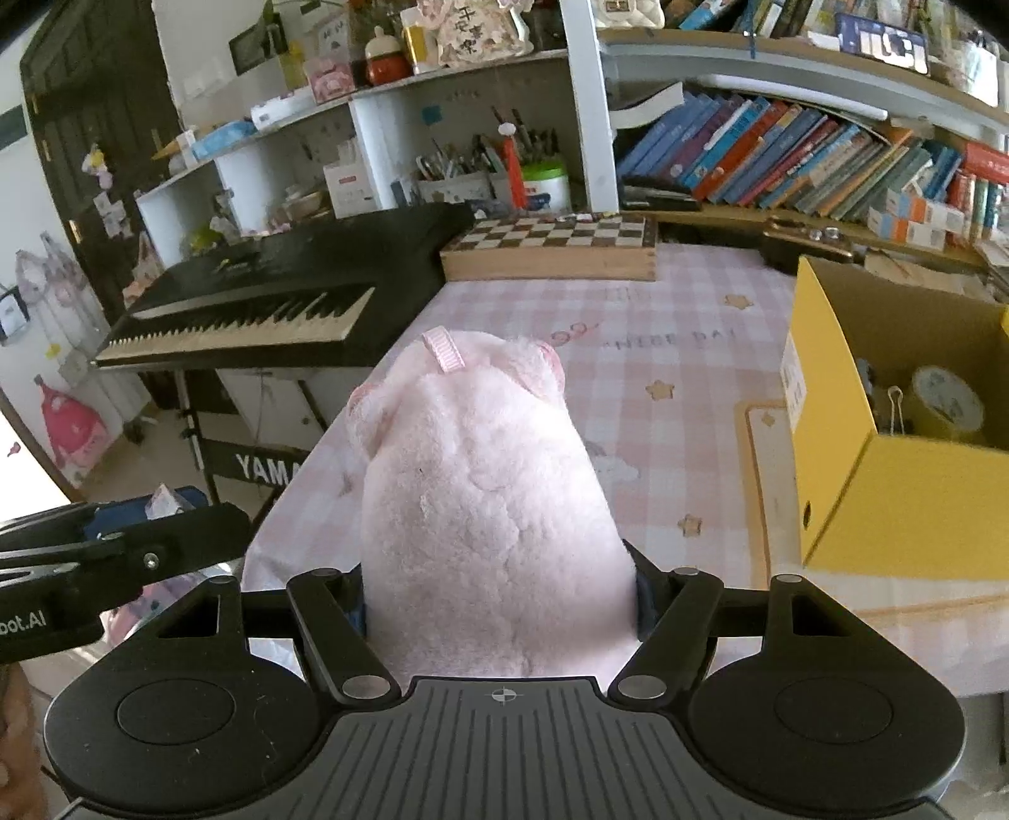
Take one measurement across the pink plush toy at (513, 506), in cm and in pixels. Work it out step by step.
Actual size ≈ 5.0 cm
Edge pixels: (361, 513), (607, 503)
Size in pixels = √((607 − 361)² + (513 − 503)²) = 246 px
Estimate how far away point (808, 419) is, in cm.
28.3
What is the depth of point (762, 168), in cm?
57.5
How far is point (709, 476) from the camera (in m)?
0.317
